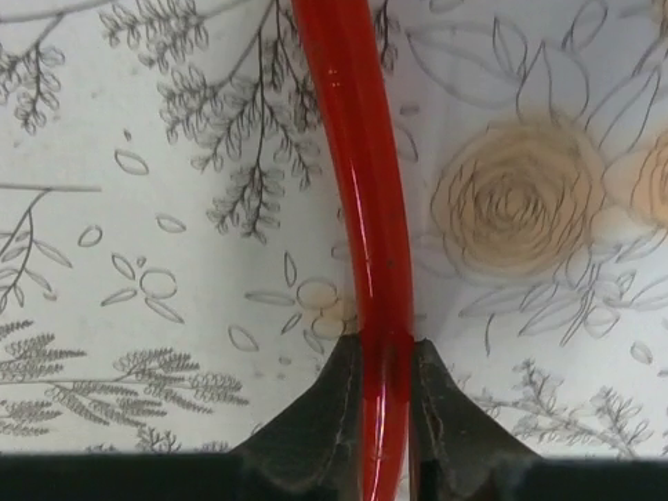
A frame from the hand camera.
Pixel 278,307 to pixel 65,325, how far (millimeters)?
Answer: 51 mm
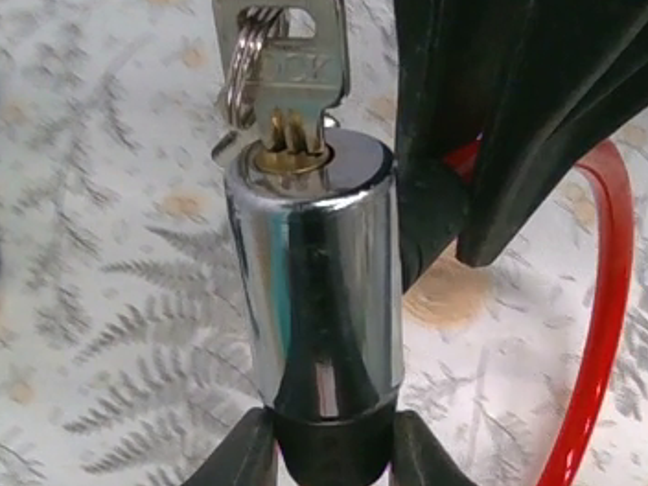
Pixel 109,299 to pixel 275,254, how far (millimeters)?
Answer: 260 mm
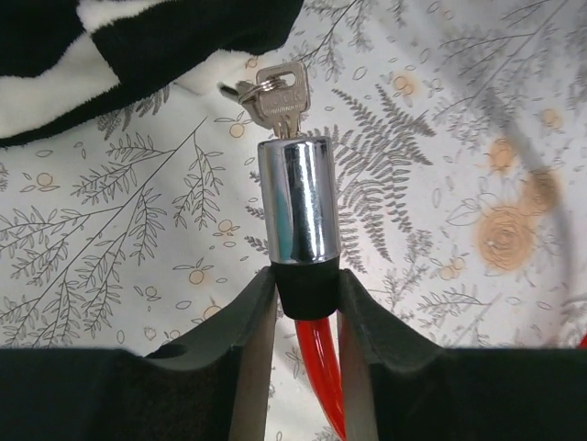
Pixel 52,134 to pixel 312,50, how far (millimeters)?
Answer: 150 mm
